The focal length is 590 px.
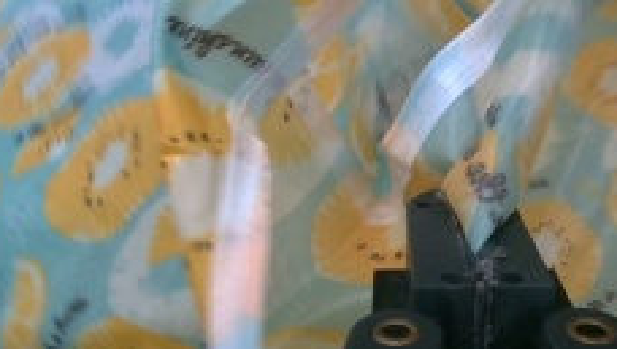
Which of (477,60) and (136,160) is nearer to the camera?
(477,60)

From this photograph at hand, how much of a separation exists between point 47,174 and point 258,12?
10.5 centimetres

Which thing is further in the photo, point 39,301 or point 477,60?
point 39,301

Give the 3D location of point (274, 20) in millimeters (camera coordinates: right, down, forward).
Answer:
(-10, -50, 197)

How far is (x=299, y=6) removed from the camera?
19.9 centimetres

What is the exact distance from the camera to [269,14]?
7.77 inches

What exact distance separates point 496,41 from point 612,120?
138 millimetres

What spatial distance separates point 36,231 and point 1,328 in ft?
0.12

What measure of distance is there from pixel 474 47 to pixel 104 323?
15.9 cm

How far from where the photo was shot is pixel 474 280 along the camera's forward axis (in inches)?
3.07

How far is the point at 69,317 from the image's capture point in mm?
218

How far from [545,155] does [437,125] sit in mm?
133

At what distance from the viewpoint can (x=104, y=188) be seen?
232mm

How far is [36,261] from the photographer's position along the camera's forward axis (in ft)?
0.74

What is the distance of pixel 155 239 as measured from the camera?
22.1 centimetres

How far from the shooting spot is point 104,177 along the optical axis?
0.23 m

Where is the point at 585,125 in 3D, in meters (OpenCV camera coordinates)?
(0.119, -0.021, 0.238)

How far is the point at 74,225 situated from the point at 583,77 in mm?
215

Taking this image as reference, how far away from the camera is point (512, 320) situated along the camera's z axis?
0.07m

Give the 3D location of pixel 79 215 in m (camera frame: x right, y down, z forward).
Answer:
(-0.081, 0.015, 0.229)
